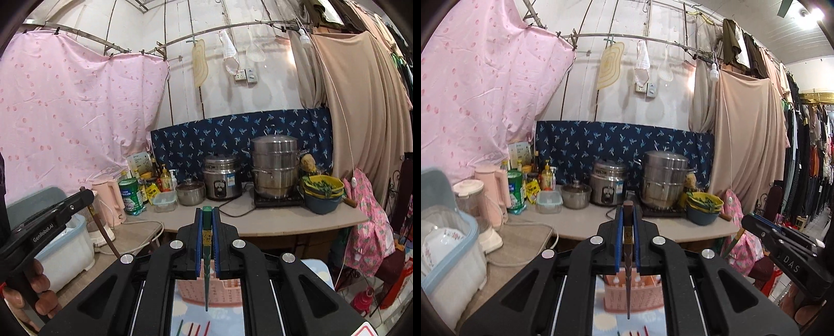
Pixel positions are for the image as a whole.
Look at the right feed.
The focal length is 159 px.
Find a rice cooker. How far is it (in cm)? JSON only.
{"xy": [608, 186], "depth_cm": 91.3}
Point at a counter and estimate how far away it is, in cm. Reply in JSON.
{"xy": [586, 222], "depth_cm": 74.9}
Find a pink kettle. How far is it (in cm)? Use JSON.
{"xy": [495, 191], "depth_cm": 46.1}
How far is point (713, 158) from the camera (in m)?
1.173
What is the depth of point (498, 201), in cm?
48.0
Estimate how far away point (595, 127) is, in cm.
111.5
